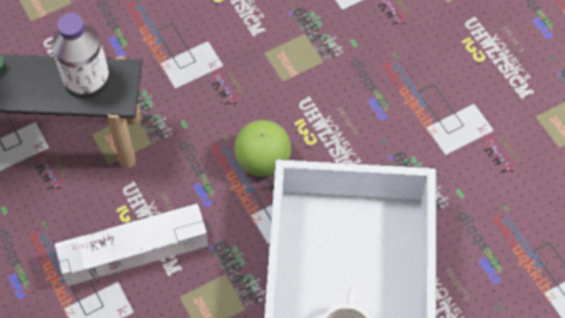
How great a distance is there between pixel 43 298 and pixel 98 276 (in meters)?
0.08

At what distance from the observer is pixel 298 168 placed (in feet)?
4.62

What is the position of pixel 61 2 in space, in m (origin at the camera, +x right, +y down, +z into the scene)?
(-0.329, -0.233, 1.618)

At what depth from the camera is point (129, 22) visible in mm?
1601

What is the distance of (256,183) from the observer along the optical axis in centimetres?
148.0

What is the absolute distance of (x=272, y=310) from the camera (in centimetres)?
131.9

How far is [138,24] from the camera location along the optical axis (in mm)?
1600

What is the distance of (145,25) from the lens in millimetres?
1598

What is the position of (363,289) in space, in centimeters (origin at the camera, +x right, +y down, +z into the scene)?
(10.2, 16.6, 140.8)

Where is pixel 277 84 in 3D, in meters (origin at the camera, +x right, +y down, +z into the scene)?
(-0.008, -0.104, 1.552)

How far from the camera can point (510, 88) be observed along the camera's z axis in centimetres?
154.9

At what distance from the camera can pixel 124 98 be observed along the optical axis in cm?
137.8

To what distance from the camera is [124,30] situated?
1.59 metres
